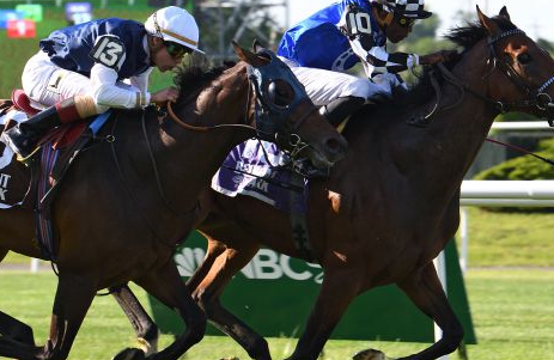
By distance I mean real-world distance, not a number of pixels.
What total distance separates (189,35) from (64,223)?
3.37ft

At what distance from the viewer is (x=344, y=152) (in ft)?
39.5

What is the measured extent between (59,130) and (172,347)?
3.71 ft

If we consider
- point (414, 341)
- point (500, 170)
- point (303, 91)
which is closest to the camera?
point (303, 91)

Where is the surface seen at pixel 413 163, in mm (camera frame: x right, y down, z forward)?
(632, -78, 13348)

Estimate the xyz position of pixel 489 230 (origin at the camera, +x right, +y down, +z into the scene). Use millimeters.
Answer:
(3301, 779, 44639)

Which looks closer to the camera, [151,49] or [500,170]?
[151,49]

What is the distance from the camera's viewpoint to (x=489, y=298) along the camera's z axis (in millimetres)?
27523

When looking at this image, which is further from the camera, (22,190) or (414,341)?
(414,341)

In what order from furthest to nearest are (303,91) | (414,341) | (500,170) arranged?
(500,170)
(414,341)
(303,91)

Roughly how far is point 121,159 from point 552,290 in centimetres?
1718

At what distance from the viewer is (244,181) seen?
46.2 ft

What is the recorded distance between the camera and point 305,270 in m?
17.0

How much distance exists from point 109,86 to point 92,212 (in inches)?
22.2

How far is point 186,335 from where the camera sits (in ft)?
43.7

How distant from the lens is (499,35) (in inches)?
535

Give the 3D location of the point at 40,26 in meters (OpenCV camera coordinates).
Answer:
(-3.11, -2.01, 37.89)

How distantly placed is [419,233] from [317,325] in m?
0.63

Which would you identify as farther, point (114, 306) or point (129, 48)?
point (114, 306)

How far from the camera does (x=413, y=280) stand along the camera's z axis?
13.9 m

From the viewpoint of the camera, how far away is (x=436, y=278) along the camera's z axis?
14.1 metres

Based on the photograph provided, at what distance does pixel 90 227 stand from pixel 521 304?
13.8 meters

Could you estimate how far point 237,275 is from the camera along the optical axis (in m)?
17.0
